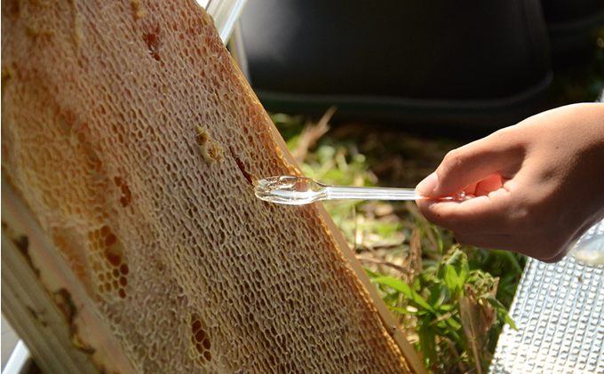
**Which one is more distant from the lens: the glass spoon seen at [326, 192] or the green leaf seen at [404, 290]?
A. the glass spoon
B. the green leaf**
B. the green leaf

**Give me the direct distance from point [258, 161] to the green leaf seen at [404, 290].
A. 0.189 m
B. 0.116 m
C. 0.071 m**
A. 0.189 m

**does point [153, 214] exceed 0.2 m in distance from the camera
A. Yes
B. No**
A. Yes

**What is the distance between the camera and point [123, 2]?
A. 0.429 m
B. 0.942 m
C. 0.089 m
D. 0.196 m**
A. 0.429 m

